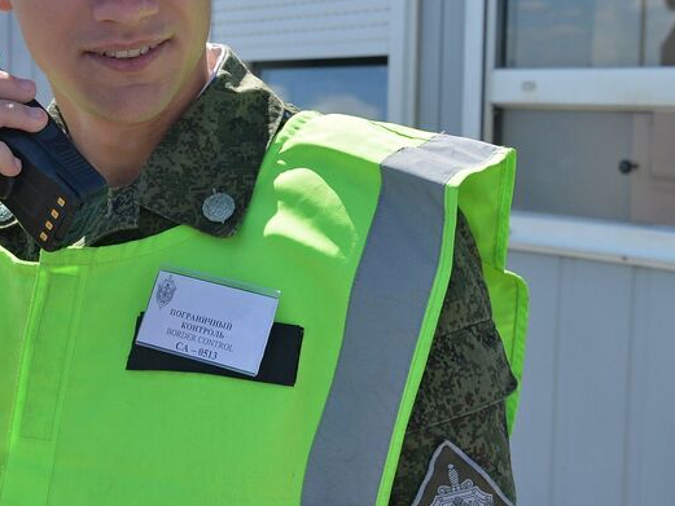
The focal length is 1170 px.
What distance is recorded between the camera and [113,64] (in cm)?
138

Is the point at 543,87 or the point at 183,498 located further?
the point at 543,87

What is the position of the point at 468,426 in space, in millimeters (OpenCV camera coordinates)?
(139, 186, 1284)

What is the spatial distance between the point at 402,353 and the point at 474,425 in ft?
0.39

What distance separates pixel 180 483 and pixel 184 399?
9cm

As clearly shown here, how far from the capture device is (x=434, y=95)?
3.95 metres

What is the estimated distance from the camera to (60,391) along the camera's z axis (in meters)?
1.31

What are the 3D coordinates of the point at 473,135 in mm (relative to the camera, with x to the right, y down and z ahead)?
(424, -373, 3750)

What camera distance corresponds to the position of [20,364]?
135cm

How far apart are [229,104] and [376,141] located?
0.19m

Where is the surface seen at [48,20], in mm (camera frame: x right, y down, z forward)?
(-347, -280, 1381)

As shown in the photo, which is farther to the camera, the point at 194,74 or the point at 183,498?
the point at 194,74

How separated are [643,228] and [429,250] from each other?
2266 mm

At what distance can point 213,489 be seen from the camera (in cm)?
123

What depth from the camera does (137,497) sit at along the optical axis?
125 centimetres

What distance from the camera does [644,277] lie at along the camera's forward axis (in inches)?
135

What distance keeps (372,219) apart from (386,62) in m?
2.86

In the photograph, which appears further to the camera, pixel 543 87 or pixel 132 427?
pixel 543 87

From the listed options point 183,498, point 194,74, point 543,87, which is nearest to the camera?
point 183,498

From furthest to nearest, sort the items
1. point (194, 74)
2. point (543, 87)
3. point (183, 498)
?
point (543, 87) > point (194, 74) > point (183, 498)

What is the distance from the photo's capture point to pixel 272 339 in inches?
49.4

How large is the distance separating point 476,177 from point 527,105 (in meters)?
2.47

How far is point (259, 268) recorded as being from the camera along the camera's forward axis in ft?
4.25
